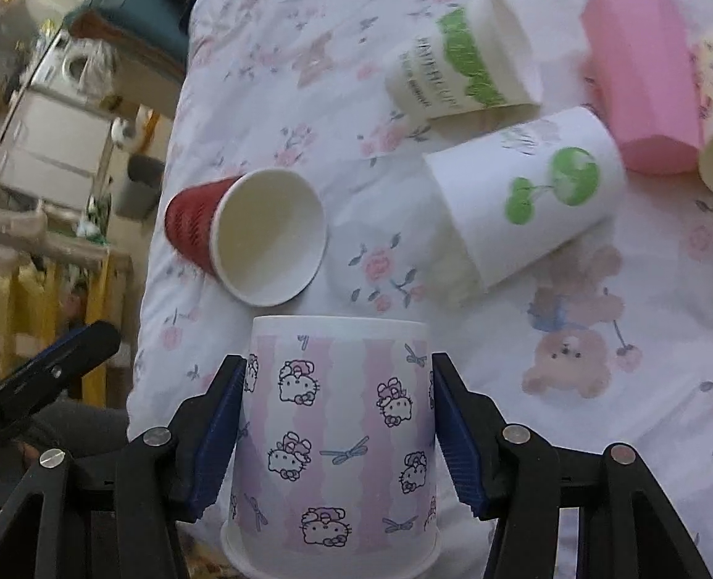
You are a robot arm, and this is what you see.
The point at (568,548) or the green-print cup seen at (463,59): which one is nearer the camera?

the point at (568,548)

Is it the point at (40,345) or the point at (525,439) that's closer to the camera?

the point at (525,439)

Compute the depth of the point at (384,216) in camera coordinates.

9.4 in

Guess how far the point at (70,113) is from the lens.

71.4 in

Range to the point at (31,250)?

42.1 in

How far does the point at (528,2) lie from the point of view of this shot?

8.0 in

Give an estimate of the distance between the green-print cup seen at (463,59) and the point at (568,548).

9.8 in

